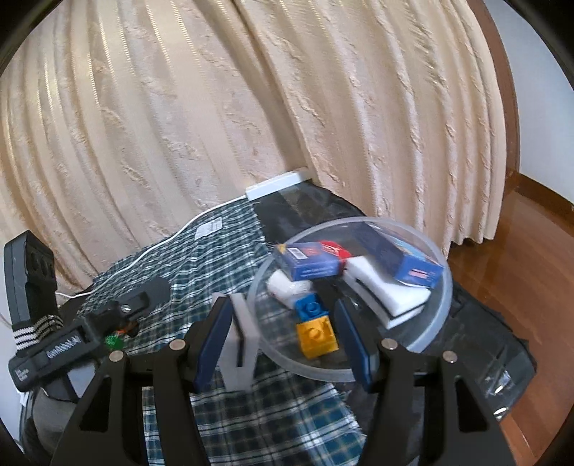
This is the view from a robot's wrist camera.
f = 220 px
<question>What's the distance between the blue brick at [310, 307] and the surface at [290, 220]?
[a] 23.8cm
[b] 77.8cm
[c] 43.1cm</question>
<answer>a</answer>
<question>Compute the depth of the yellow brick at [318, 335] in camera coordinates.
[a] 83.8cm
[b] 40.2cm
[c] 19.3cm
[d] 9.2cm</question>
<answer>c</answer>
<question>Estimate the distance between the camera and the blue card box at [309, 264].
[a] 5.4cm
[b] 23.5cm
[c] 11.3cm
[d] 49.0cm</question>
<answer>b</answer>
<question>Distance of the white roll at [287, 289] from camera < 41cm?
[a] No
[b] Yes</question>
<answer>b</answer>
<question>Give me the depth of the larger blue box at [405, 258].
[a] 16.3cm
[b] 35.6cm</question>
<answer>a</answer>
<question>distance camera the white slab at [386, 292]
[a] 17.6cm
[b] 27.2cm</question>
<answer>a</answer>
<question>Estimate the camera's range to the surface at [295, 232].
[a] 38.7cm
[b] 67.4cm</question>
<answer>a</answer>
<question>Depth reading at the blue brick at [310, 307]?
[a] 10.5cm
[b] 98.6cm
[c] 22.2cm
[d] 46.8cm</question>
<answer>c</answer>
